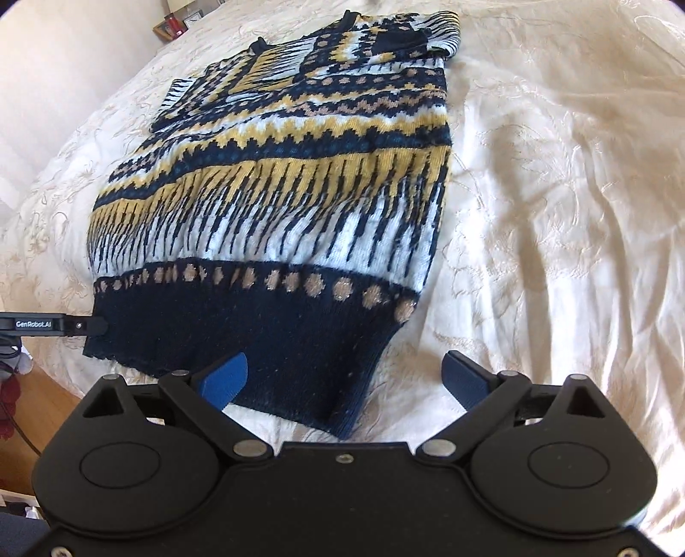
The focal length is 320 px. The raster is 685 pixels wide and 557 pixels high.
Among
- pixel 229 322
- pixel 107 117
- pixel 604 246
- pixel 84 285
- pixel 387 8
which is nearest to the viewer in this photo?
pixel 604 246

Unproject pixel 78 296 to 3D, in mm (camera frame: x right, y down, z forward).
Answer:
(-318, 15, 281)

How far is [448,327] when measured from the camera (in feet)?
0.498

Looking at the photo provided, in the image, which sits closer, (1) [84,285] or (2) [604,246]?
(2) [604,246]

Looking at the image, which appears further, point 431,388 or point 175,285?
point 175,285

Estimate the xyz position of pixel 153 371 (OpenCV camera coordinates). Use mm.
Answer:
(-146, 67, 205)

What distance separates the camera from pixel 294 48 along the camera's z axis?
0.334 m

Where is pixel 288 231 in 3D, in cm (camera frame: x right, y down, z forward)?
(-3.4, -3.1, 18.4)

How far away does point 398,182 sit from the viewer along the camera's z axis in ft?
0.575

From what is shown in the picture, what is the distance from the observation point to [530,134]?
0.168m

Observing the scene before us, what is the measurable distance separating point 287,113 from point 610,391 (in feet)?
0.931

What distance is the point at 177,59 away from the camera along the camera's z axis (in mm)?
597

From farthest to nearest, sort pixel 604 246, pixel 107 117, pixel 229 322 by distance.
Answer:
pixel 107 117 > pixel 229 322 > pixel 604 246

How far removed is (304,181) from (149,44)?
6.873 feet

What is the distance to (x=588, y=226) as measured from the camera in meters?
0.134

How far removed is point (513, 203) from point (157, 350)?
257mm

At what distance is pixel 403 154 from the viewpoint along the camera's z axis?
0.186 m

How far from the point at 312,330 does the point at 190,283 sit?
0.326ft

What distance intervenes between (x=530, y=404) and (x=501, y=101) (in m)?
0.212

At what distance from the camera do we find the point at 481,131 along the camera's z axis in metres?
0.178

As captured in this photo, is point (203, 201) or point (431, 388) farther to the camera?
point (203, 201)

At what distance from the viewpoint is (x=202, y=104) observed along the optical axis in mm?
330

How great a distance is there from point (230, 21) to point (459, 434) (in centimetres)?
108.1
